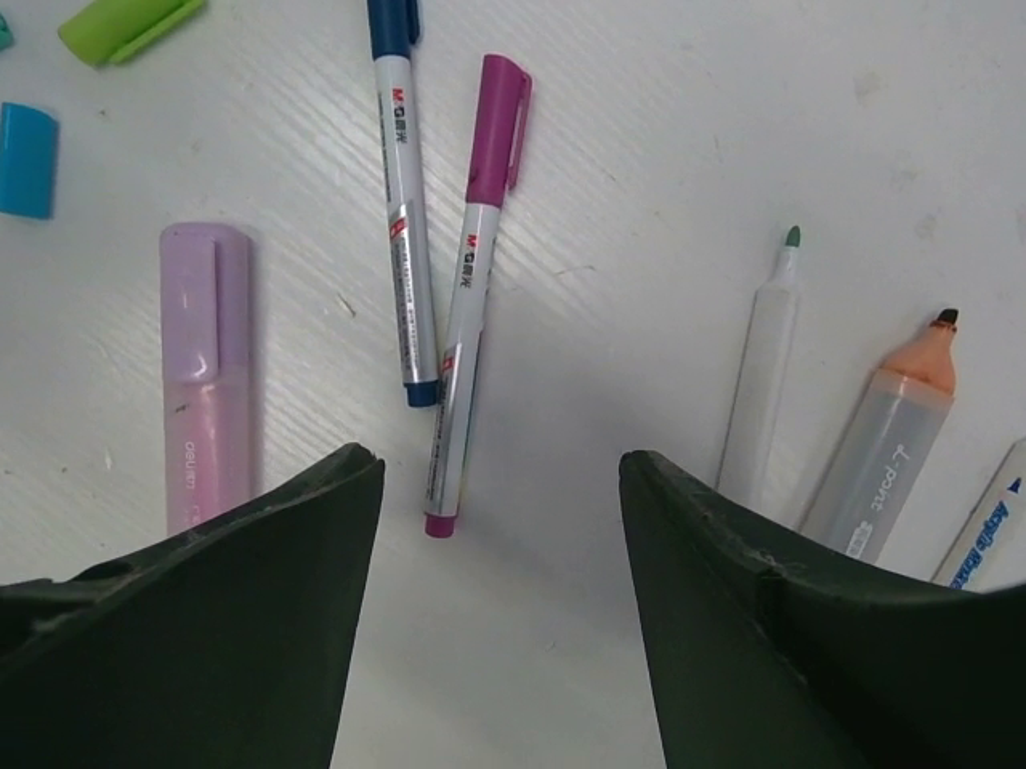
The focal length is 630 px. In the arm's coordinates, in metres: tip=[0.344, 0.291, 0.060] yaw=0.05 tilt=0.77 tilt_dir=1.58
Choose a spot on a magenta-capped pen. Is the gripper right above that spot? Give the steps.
Magenta-capped pen: at (204, 257)
Going straight down, the gripper lands at: (495, 425)
Offset right in the picture ≈ -0.081 m
Offset up in the picture ≈ 0.049 m
Picture right, in the arm's axes = (cos(yaw), sin(yaw)) = (cos(0.05), sin(0.05)) = (0.999, 0.050)
Picture up, in the arm's axes = (-sin(yaw), cos(yaw)) = (-0.050, 0.999)
Move = offset right × picture right + offset up × picture up = -0.081 × (0.999, 0.050) + 0.049 × (-0.050, 0.999) = (-0.083, 0.045) m
New position = tip + move = (0.344, 0.291) + (-0.083, 0.045) = (0.261, 0.336) m
Distance to move = √((-0.083)² + 0.045²) = 0.094 m
Lined up (within 0.02 m)? 0.094 ≥ 0.02, so no
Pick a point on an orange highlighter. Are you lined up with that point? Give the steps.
Orange highlighter: at (877, 463)
Going straight down, the gripper lands at: (495, 425)
Offset right in the picture ≈ 0.114 m
Offset up in the picture ≈ -0.010 m
Picture right, in the arm's axes = (cos(yaw), sin(yaw)) = (cos(0.05), sin(0.05)) = (0.999, 0.050)
Picture up, in the arm's axes = (-sin(yaw), cos(yaw)) = (-0.050, 0.999)
Move = offset right × picture right + offset up × picture up = 0.114 × (0.999, 0.050) + (-0.010) × (-0.050, 0.999) = (0.114, -0.004) m
New position = tip + move = (0.344, 0.291) + (0.114, -0.004) = (0.458, 0.287) m
Distance to move = √(0.114² + (-0.004)²) = 0.114 m
Lined up (within 0.02 m)? 0.114 ≥ 0.02, so no
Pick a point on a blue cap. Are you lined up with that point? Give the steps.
Blue cap: at (26, 128)
Going straight down, the gripper lands at: (495, 425)
Offset right in the picture ≈ -0.133 m
Offset up in the picture ≈ 0.086 m
Picture right, in the arm's axes = (cos(yaw), sin(yaw)) = (cos(0.05), sin(0.05)) = (0.999, 0.050)
Picture up, in the arm's axes = (-sin(yaw), cos(yaw)) = (-0.050, 0.999)
Move = offset right × picture right + offset up × picture up = -0.133 × (0.999, 0.050) + 0.086 × (-0.050, 0.999) = (-0.137, 0.079) m
New position = tip + move = (0.344, 0.291) + (-0.137, 0.079) = (0.207, 0.370) m
Distance to move = √((-0.137)² + 0.079²) = 0.158 m
Lined up (within 0.02 m)? 0.158 ≥ 0.02, so no
